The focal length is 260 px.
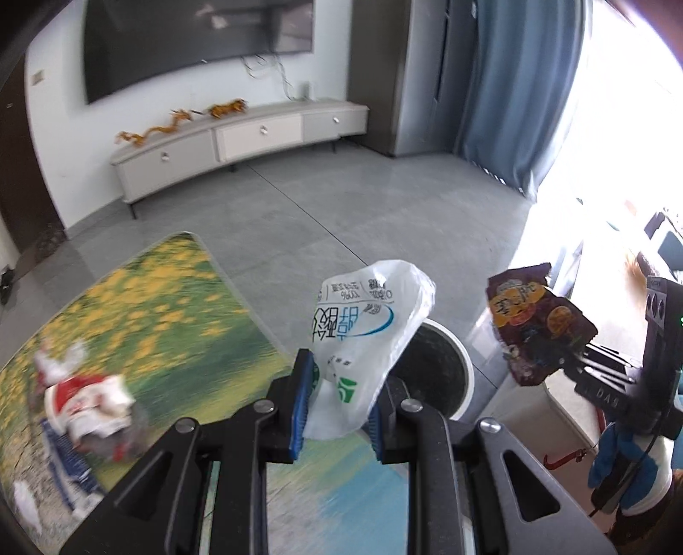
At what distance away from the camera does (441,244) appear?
3.750ft

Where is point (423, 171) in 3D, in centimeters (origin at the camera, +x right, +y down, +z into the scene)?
(63.0, -85.7, 173.4)

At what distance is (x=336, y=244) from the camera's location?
1088mm

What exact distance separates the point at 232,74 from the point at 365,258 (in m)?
1.534

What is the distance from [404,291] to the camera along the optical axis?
0.115m

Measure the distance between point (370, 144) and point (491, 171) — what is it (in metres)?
1.129

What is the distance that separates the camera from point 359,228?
1.176 metres

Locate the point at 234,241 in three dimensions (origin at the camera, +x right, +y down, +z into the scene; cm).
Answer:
(-45.3, -20.3, 107.2)

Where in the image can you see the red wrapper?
(537, 324)

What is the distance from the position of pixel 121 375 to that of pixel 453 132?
2.677 meters

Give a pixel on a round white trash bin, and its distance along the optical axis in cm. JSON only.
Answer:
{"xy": [463, 367], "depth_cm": 46.0}

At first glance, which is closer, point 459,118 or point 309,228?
point 309,228

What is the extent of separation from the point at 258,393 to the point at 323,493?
0.339ft

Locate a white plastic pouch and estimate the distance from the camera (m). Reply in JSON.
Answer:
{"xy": [363, 337], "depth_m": 0.100}

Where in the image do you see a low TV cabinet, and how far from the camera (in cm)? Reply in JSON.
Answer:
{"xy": [255, 137], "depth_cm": 139.9}

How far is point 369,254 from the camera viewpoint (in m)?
1.053

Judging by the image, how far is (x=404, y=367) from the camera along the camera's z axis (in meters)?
0.582

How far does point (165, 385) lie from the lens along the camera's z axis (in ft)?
0.666

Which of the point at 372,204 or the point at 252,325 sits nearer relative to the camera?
the point at 252,325

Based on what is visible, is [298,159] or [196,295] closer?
[196,295]

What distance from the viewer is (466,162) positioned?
2069 millimetres
